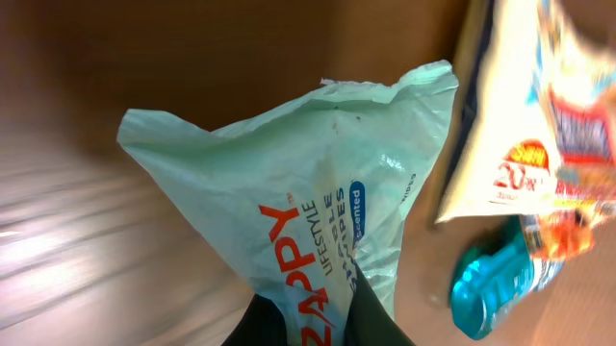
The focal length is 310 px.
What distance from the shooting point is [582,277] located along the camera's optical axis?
46.0 centimetres

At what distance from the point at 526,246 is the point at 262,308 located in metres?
0.29

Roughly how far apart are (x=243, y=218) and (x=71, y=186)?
6.5 cm

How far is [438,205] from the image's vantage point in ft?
0.70

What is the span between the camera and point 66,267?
0.341 feet

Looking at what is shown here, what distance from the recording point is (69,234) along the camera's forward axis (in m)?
0.10

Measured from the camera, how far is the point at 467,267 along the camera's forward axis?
260mm

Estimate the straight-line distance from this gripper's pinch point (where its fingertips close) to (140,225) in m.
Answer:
0.06

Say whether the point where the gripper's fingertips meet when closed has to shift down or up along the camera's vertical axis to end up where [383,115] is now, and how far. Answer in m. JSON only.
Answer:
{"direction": "up", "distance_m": 0.053}

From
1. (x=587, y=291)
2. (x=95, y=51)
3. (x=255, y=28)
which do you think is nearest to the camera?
(x=95, y=51)

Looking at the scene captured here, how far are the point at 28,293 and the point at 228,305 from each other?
0.248ft

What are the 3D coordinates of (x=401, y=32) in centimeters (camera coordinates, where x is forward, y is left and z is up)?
(14.2, -4.4, 6.4)

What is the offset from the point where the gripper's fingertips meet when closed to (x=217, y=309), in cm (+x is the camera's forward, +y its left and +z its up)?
(5.1, 4.1, -3.0)

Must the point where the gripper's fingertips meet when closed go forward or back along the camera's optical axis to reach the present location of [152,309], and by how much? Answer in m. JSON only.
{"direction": "forward", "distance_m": 0.033}

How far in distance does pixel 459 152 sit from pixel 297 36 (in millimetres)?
135

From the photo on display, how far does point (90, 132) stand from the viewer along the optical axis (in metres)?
0.09

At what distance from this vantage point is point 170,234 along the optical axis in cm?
12.0

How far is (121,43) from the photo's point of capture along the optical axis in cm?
9.0

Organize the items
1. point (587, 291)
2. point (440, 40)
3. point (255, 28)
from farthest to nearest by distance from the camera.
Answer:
point (587, 291)
point (440, 40)
point (255, 28)

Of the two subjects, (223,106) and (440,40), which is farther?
(440,40)

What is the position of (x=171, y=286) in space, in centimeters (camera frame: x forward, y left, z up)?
(12.8, 5.5, -4.8)

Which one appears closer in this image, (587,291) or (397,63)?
(397,63)

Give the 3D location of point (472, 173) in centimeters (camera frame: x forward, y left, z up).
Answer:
(18.8, -10.1, -0.1)

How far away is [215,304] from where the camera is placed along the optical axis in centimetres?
14.4

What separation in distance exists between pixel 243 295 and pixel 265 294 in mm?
91

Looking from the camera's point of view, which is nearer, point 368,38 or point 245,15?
point 245,15

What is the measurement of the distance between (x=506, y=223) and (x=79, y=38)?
331mm
